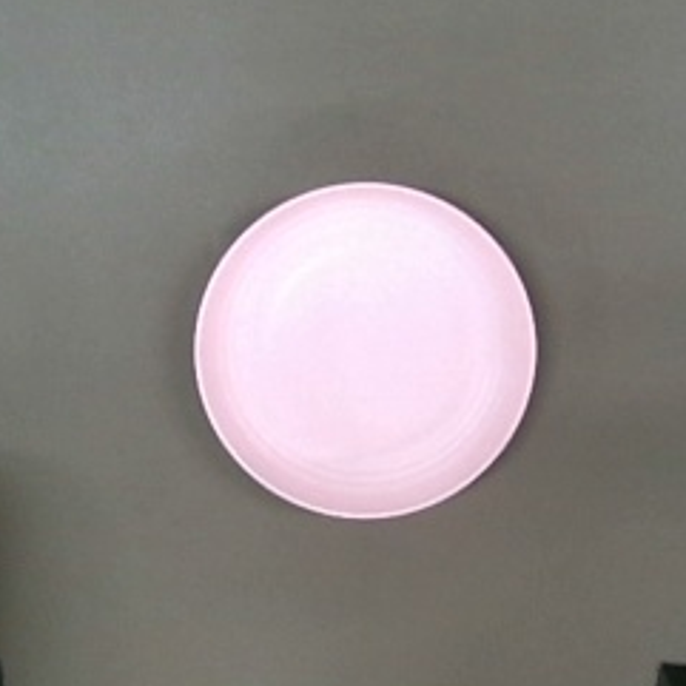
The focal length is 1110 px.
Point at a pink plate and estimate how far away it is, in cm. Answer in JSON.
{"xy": [368, 323], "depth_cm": 66.3}
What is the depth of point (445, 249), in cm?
65.3
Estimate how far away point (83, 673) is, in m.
0.69
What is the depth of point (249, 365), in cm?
66.0
